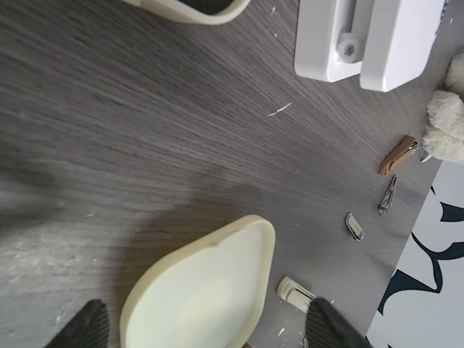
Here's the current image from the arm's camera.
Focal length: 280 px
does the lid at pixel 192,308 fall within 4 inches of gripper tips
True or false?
True
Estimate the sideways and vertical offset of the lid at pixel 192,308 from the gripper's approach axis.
Left 0.2 inches, then down 2.2 inches
